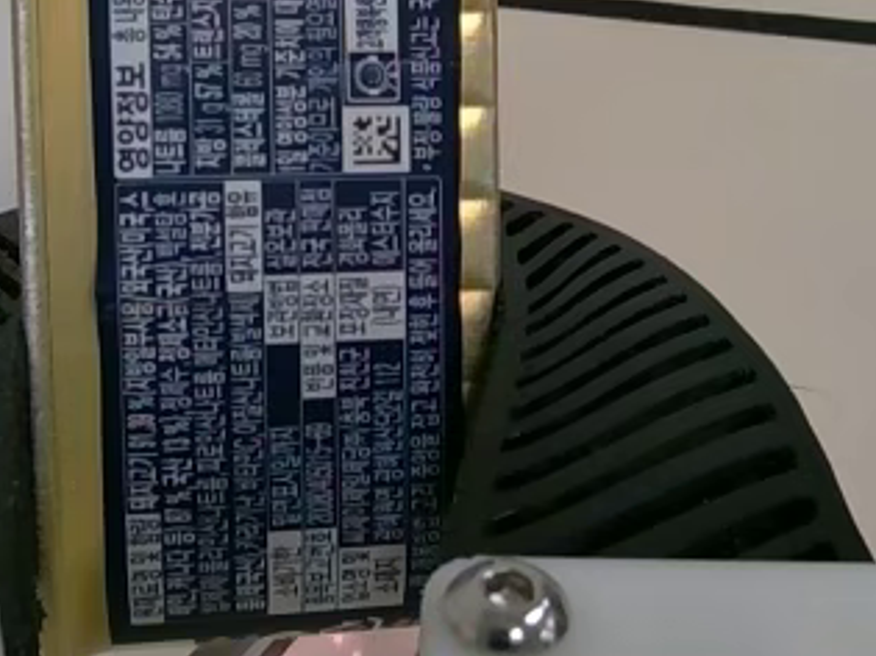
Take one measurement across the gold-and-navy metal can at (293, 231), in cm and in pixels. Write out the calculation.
Actual size ≈ 4.5 cm
Opposite edges: (22, 242), (498, 223)
Size in pixels = sqrt((498 - 22)^2 + (242 - 223)^2) = 476 px
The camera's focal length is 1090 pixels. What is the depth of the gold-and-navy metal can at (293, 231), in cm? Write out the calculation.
Distance = focal length * actual size / size in pixels = 1090 * 4.5 / 476 = 10.3 cm
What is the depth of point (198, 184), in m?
0.101
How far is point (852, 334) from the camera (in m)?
0.346
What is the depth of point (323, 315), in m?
0.104
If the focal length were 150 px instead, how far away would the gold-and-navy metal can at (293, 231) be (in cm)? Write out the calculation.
Distance = focal length * actual size / size in pixels = 150 * 4.5 / 476 = 1.4 cm
